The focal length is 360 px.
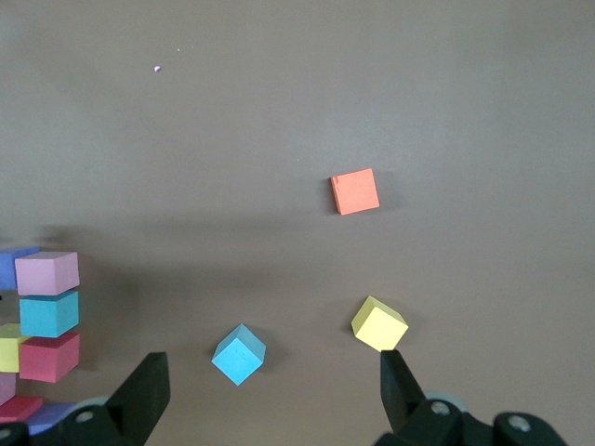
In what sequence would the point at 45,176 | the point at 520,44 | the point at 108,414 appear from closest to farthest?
the point at 108,414, the point at 520,44, the point at 45,176

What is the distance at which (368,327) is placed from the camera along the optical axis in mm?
567

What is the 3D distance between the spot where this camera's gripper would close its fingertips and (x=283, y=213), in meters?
0.45

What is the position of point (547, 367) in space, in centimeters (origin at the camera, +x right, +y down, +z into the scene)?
(43.8, 25.4, 63.1)

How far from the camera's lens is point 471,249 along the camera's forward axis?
1.999 feet

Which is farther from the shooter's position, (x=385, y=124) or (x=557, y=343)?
(x=557, y=343)

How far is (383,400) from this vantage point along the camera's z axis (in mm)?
143

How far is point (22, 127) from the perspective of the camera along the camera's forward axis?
59.8 cm

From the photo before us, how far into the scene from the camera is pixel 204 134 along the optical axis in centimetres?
59.4

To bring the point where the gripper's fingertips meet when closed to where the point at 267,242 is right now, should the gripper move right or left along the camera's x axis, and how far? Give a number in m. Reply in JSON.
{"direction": "left", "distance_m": 0.044}

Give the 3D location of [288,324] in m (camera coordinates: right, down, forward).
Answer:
(-0.019, 0.176, 0.631)

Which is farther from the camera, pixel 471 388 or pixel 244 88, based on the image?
pixel 471 388

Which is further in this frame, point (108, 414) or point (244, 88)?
point (244, 88)

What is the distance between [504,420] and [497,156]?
0.59 m

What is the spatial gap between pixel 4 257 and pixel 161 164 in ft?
0.94

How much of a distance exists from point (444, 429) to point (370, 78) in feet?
1.87

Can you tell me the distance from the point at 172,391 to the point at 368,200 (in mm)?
490

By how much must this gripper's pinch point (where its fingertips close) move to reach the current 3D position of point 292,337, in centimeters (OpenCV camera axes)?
(-0.2, 14.0, 47.0)

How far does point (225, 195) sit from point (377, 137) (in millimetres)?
270

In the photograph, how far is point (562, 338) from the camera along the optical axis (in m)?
0.62

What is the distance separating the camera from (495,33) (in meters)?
0.57

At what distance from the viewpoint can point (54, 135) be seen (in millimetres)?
598

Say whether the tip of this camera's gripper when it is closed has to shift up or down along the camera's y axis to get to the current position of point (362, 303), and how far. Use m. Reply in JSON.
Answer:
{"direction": "down", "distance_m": 0.077}

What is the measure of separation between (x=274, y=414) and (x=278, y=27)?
2.190 ft

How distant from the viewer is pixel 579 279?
0.61m

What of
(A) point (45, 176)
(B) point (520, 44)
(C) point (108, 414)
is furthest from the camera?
(A) point (45, 176)

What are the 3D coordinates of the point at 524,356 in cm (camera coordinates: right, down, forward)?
(39.8, 23.3, 63.0)
